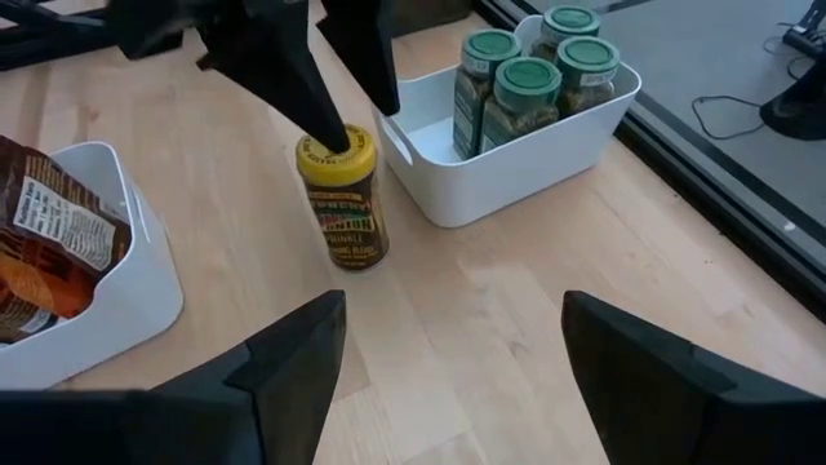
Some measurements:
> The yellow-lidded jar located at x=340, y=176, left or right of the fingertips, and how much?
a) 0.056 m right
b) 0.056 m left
b) 0.056 m left
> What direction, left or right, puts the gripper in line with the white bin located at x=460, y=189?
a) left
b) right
b) right
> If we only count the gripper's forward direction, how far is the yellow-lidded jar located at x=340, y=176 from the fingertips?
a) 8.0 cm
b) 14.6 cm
b) 14.6 cm
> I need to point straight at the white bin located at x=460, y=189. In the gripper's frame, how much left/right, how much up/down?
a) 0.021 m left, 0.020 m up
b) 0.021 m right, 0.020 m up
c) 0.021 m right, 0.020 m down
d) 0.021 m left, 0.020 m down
c) 0.021 m right, 0.020 m down
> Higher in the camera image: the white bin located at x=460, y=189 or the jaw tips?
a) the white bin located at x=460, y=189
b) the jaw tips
a) the white bin located at x=460, y=189
